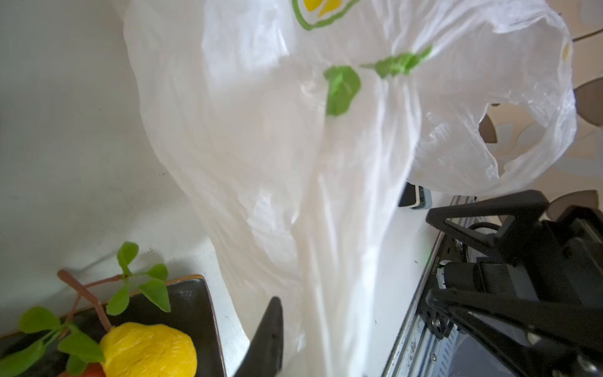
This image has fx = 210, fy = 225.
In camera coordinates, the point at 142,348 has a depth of 143 mm.
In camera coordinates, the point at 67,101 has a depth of 193 mm.
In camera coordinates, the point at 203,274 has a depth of 215 mm.
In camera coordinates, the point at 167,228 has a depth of 209 mm.
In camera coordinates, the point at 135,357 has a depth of 140 mm.
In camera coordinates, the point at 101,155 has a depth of 196 mm.
